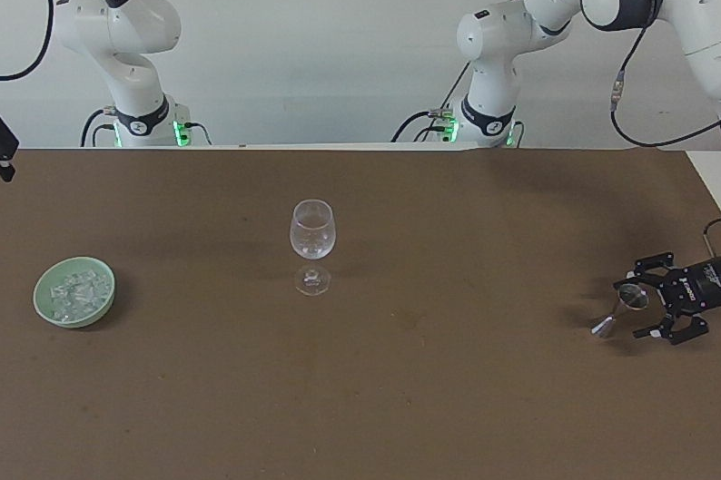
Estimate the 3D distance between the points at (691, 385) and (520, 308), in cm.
29.7
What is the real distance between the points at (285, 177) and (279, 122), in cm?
84.3
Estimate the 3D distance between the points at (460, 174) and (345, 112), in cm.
83.7
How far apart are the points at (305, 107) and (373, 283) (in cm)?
106.5
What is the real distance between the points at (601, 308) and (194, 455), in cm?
75.4
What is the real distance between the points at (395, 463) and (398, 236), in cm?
44.2
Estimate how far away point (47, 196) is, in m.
1.15
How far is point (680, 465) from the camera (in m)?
0.86
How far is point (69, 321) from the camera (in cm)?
94.4
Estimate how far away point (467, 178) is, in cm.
120.8
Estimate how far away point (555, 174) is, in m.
1.21
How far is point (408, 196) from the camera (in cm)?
117.5
